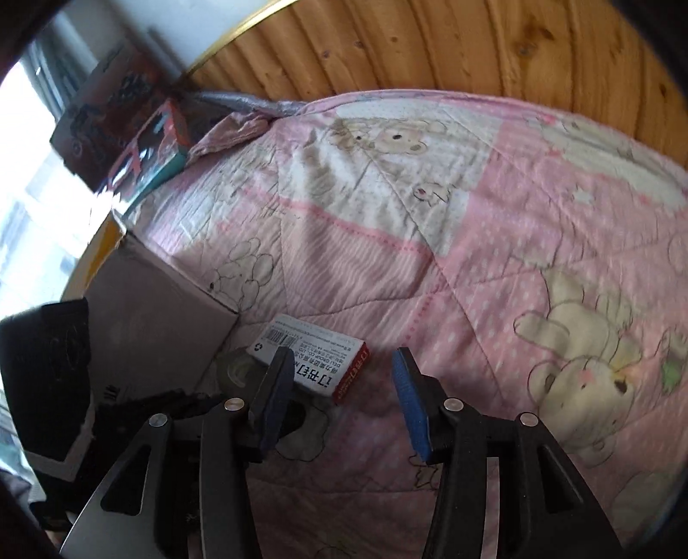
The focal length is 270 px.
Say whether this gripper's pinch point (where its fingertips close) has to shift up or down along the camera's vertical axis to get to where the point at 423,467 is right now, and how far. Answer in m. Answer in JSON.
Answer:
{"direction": "down", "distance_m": 0.060}

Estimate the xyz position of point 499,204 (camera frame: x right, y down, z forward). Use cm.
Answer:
(12.4, -6.3, 17.3)

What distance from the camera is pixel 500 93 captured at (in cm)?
21.6

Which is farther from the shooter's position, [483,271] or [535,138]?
[535,138]

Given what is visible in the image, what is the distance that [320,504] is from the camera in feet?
0.385

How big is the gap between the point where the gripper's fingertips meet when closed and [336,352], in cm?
1.6

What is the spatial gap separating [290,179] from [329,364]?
0.237 m

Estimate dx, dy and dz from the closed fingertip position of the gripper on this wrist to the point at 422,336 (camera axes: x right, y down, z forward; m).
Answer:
(0.047, -0.006, 0.021)

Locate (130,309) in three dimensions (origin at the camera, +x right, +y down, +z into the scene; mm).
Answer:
(-133, 15, 129)

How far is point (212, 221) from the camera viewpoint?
0.327 metres

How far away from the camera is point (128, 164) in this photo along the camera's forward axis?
504mm

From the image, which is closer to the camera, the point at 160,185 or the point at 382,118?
the point at 382,118

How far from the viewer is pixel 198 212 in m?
0.368

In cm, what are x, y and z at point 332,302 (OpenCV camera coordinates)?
(-0.6, 1.3, 18.7)

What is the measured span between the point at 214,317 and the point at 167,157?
466 millimetres

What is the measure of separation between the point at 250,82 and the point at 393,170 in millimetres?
457

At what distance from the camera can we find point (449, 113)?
252 mm

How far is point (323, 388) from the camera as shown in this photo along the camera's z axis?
0.436ft

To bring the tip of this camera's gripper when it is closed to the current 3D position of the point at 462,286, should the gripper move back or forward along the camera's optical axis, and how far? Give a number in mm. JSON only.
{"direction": "forward", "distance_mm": 26}

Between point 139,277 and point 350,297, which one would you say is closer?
point 139,277

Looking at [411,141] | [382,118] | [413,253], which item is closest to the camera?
[413,253]

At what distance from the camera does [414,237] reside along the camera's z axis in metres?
0.188

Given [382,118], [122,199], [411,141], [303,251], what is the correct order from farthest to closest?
1. [122,199]
2. [382,118]
3. [411,141]
4. [303,251]

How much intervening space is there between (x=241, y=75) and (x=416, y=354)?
0.626 metres

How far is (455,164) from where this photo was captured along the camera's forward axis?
0.212 meters

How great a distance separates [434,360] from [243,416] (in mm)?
108

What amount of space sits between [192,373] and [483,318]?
0.217 m
